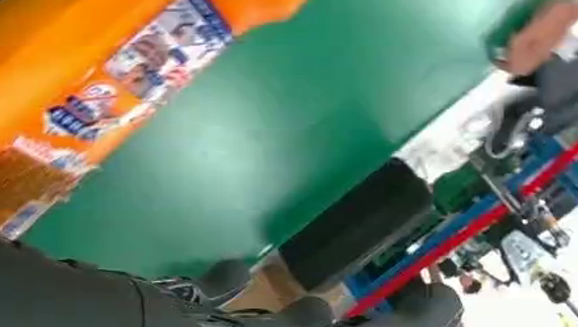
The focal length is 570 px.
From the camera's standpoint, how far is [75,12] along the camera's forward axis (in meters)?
0.220

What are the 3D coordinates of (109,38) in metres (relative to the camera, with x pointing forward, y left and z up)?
(0.227, 0.070, 0.049)

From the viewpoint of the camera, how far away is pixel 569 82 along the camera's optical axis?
89.2 centimetres

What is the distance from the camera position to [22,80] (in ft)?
0.722

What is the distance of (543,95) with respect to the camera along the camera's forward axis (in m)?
0.915

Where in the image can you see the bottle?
(156,15)

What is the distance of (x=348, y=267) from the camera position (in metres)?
0.871

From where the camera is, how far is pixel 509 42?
2.388 feet

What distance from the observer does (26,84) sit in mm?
221

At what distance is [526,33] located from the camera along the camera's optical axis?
69.3 centimetres
